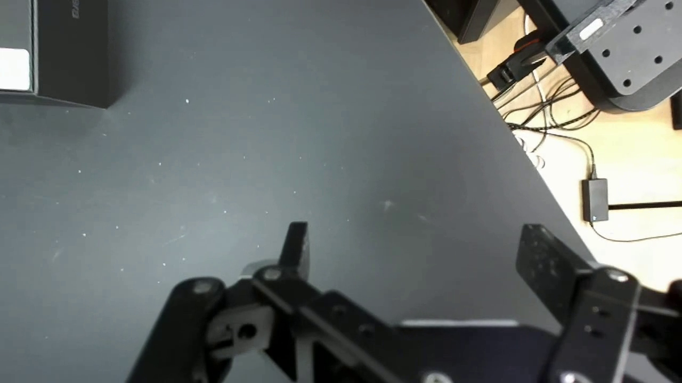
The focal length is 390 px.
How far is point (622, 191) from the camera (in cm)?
114.2
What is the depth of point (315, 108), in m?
0.337
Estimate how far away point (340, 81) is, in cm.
33.4
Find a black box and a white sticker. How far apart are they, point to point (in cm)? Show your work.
Black box: at (53, 30), depth ≈ 27.7 cm
White sticker: at (15, 57), depth ≈ 26.3 cm
Difference in the image plane ≈ 2.9 cm
Depth difference = 27.7 - 26.3 = 1.4 cm
Total distance = √(difference in the image plane² + depth difference²) = √(2.9² + 1.4²) = 3.2 cm
